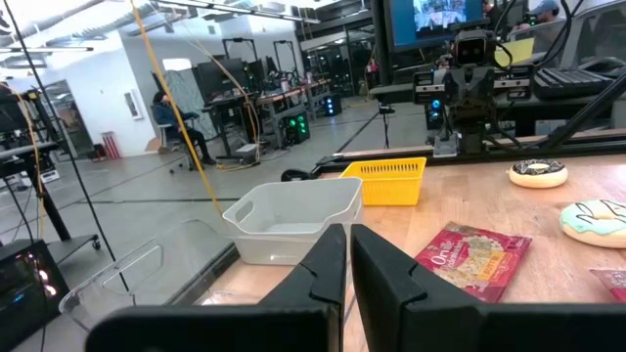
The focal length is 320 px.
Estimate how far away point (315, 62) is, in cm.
544.5
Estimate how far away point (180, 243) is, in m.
0.396
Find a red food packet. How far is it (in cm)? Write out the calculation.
Location: (470, 254)
Opposite edges: (440, 232), (514, 273)
Apparent span = sqrt((514 - 440)^2 + (273 - 232)^2) = 85 px
Physical span ≈ 10.7 cm
Depth = focal length * physical span / apparent span = 320 * 10.7 / 85 = 40.3 cm
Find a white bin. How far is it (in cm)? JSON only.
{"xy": [281, 216], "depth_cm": 56.8}
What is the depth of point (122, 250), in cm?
251.2
